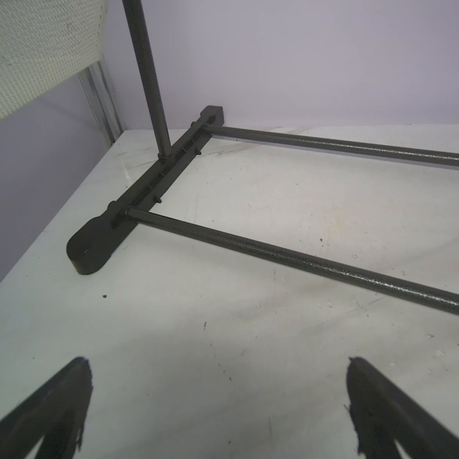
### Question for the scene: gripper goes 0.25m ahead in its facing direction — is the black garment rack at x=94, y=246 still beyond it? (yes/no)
no

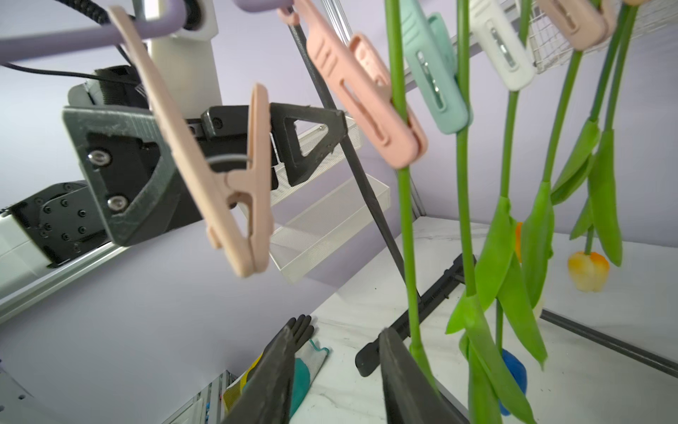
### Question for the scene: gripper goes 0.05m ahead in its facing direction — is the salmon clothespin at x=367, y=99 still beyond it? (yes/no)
no

